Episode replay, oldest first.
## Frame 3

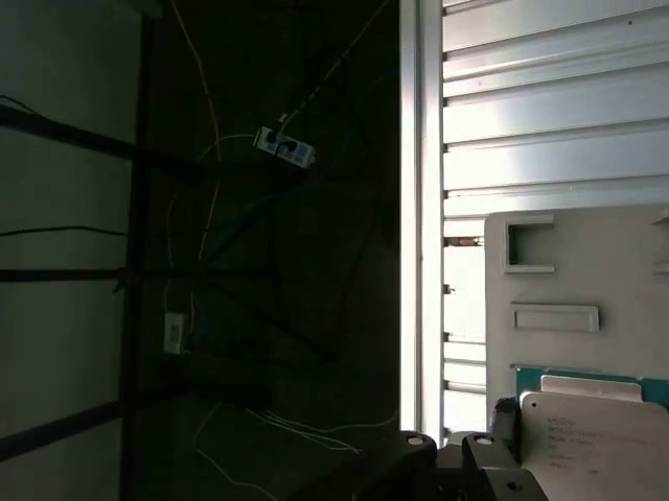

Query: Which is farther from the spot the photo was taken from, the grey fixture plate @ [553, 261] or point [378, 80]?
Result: Point [378, 80]
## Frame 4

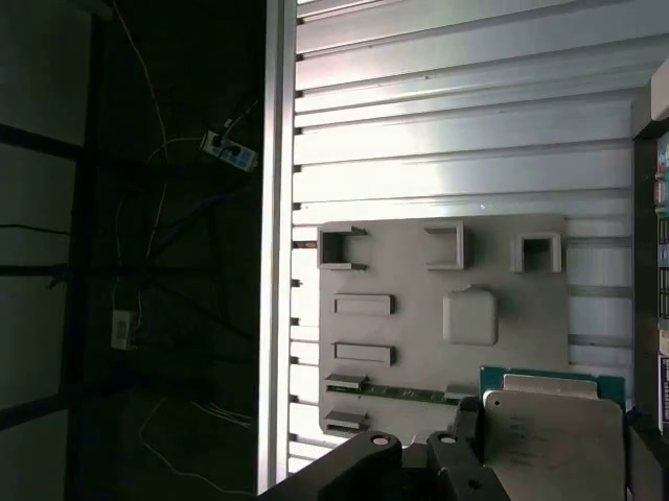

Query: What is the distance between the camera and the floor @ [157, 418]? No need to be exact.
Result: 143 cm
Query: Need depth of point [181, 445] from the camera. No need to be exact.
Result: 139 cm
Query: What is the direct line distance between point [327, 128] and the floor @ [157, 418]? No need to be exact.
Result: 138 cm
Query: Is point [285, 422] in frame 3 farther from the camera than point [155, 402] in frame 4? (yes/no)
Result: No
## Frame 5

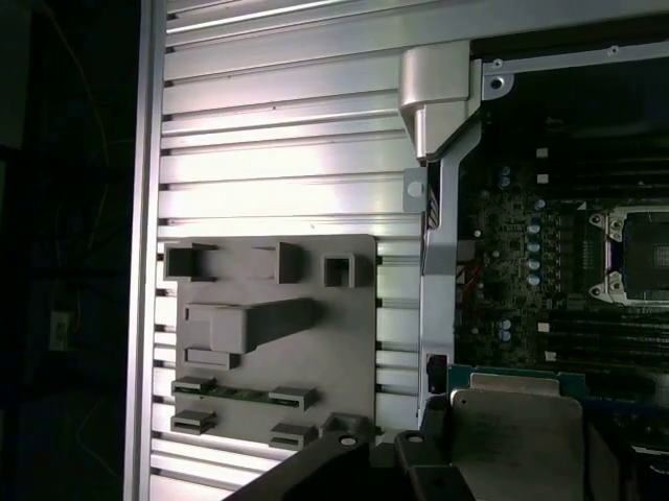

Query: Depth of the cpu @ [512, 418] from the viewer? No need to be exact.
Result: 15 cm
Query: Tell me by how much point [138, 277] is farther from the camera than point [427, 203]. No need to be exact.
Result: 22 cm
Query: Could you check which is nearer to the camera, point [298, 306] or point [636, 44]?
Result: Point [636, 44]
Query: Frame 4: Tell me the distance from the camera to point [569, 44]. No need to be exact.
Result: 33 cm
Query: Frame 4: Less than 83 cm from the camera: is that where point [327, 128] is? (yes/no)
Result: Yes
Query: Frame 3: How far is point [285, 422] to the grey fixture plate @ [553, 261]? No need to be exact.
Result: 109 cm
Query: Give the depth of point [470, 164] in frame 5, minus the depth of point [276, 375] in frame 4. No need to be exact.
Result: -7 cm
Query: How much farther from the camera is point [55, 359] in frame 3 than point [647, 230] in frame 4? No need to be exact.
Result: 101 cm
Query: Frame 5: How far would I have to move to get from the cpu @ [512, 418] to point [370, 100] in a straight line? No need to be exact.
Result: 29 cm
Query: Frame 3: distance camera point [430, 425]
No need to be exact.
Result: 32 cm
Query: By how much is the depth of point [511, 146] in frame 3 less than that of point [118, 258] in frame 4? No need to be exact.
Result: 118 cm
